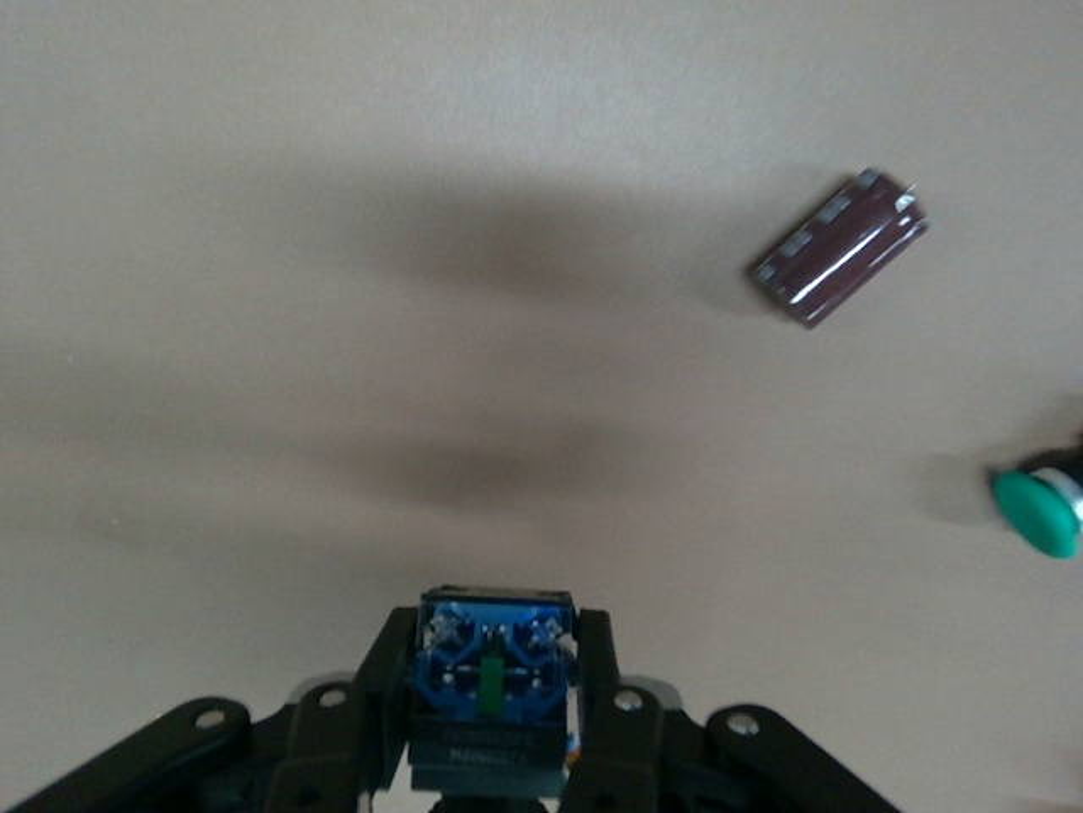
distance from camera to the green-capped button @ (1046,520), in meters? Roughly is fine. 0.26
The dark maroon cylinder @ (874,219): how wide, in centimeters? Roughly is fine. 3
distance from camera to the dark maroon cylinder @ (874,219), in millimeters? 218
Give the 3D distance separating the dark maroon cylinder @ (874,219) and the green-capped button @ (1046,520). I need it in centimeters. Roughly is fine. 14
